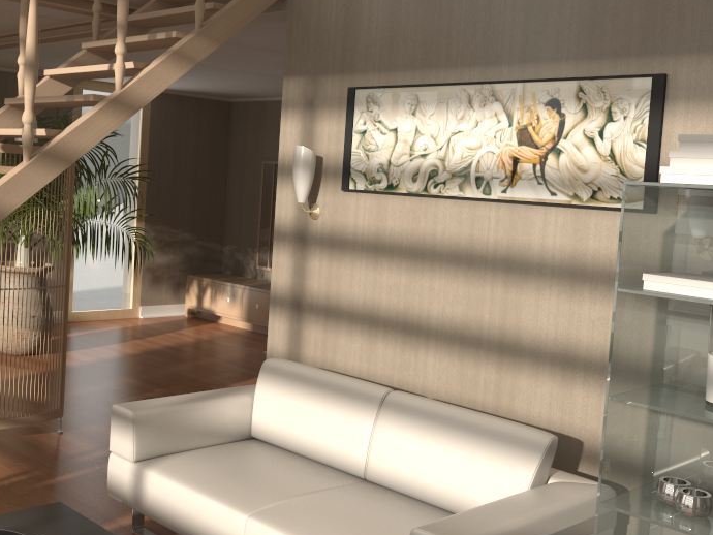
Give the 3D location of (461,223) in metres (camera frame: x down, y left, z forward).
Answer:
(-0.19, -0.44, 3.89)

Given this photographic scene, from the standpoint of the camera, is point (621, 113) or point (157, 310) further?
point (157, 310)

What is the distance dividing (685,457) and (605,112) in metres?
1.25

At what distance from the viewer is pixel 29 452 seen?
15.9ft

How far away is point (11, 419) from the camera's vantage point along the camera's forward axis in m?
4.91

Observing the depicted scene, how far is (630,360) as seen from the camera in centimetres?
285

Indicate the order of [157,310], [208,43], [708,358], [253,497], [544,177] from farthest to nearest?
[157,310] → [208,43] → [544,177] → [253,497] → [708,358]

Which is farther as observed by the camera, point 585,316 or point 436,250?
point 436,250

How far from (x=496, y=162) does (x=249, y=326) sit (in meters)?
5.83

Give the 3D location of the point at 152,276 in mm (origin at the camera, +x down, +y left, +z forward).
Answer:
(94, 2161, 9595)

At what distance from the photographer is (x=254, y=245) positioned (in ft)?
32.4

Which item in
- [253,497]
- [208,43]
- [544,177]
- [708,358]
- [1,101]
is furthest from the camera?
[1,101]

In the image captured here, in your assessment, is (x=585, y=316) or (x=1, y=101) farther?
(x=1, y=101)

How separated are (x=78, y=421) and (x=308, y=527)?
285 cm

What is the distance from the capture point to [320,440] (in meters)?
3.77

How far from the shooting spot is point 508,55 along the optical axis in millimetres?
3711

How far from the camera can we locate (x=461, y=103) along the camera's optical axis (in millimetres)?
3858

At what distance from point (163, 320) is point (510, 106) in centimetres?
645

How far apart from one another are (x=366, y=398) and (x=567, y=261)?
0.95 m

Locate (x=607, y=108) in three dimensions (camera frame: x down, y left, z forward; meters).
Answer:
(-0.58, -0.92, 3.42)

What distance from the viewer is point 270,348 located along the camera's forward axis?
15.5ft

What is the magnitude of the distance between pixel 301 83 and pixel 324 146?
0.37 metres

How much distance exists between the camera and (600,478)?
279cm
